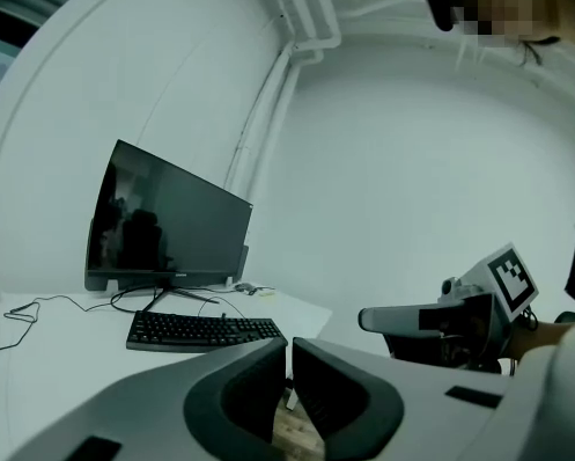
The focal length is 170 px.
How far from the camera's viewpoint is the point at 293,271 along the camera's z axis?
3.782 ft

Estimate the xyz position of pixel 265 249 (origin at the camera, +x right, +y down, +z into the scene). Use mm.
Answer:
(-159, 137, 1250)

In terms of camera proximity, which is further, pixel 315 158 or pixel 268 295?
pixel 315 158

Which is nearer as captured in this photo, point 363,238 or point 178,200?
point 178,200

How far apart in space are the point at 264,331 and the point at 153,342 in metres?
0.318

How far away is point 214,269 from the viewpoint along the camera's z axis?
0.714 m

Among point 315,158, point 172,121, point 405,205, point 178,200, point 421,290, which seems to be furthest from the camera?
point 315,158

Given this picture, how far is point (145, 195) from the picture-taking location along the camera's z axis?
433mm

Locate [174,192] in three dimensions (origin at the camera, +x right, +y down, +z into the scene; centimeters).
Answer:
(-36.9, -13.1, 51.6)

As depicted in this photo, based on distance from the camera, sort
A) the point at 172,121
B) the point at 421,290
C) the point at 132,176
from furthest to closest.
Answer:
the point at 421,290 > the point at 172,121 > the point at 132,176

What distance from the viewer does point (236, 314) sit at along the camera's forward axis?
626mm

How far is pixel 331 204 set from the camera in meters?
1.139

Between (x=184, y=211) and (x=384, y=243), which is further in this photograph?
(x=384, y=243)

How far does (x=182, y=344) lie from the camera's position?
12.67 inches

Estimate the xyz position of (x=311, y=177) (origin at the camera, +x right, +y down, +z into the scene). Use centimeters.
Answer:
(17.0, -37.2, 121.5)

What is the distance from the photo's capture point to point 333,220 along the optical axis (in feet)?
3.664

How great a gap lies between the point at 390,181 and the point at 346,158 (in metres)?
0.334

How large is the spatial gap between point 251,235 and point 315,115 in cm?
108.2

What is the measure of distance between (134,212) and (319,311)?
976mm

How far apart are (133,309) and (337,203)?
3.805 feet

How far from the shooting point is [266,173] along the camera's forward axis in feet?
4.003

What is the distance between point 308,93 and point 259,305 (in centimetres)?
171.8

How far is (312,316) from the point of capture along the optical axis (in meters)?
0.820
